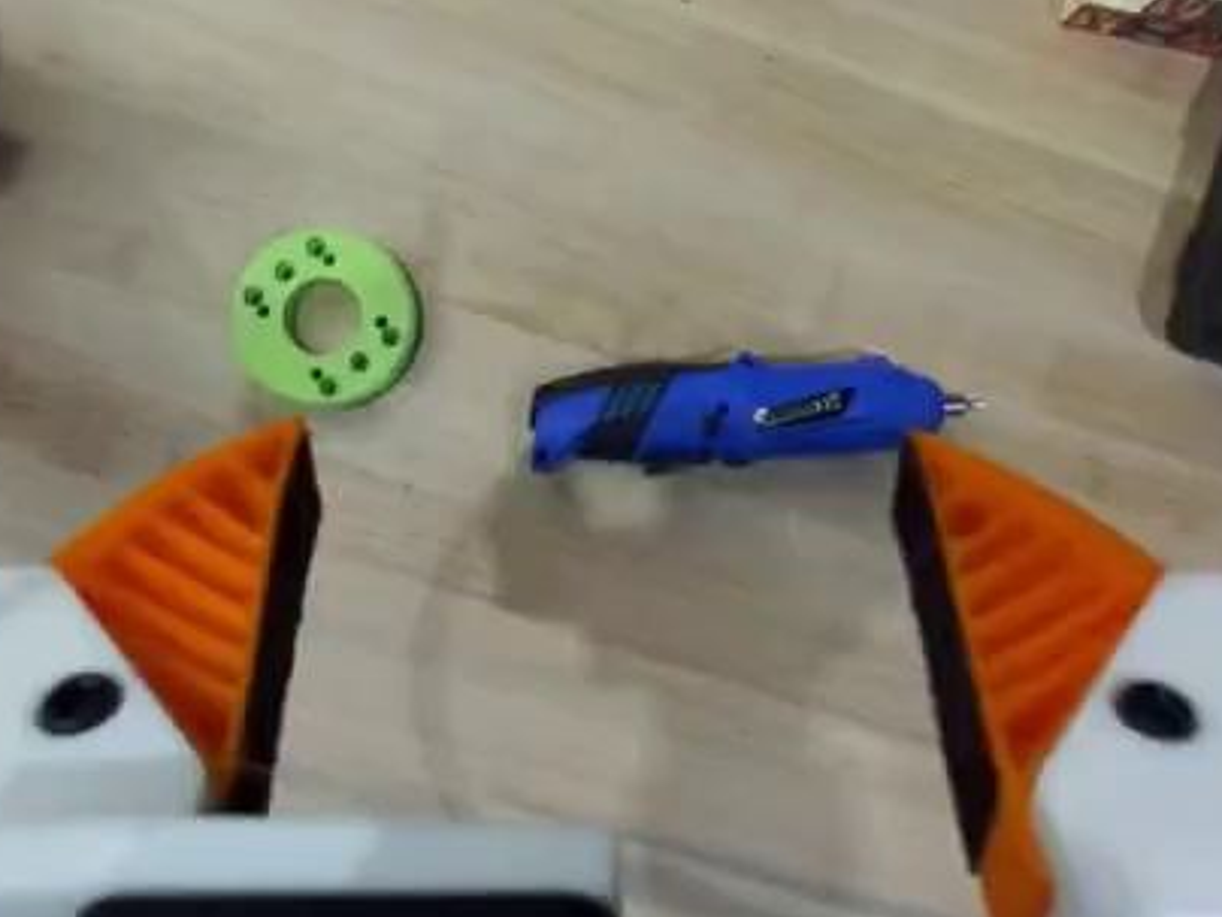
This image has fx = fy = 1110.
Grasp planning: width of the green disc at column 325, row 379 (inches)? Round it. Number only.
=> 3
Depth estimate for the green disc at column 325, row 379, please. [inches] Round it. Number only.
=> 21
